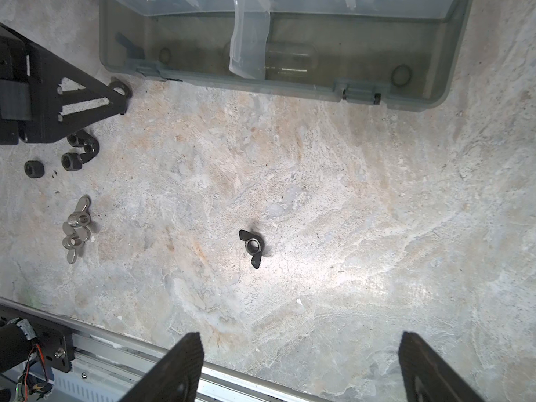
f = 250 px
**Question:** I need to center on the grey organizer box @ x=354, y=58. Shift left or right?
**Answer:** right

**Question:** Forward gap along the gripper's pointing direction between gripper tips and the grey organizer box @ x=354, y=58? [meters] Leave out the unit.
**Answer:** 0.176

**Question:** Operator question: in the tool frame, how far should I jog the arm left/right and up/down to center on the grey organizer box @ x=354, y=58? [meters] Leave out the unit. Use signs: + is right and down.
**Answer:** [0.049, -0.098]

